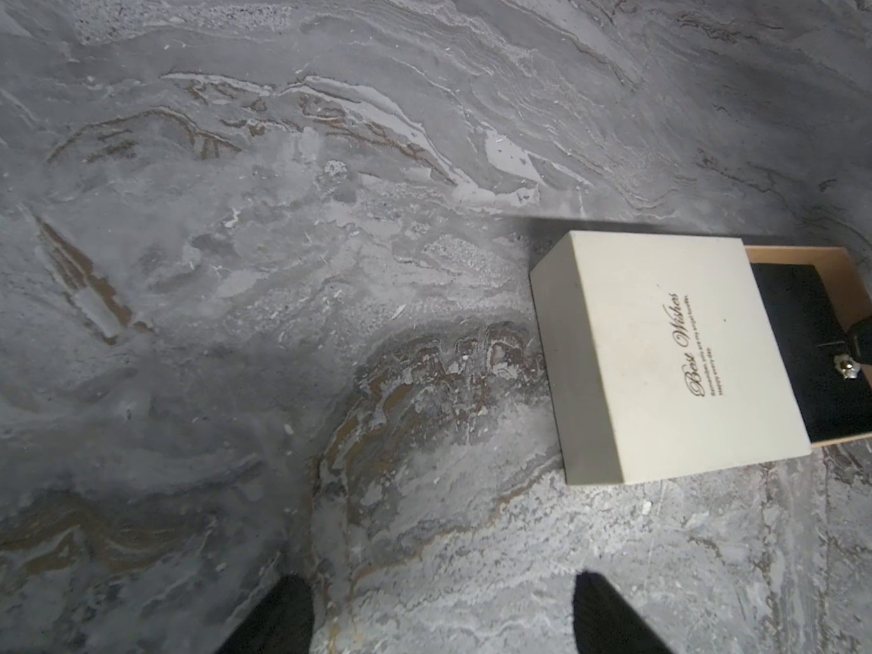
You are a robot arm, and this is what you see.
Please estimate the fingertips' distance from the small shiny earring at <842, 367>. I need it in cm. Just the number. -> 22.7
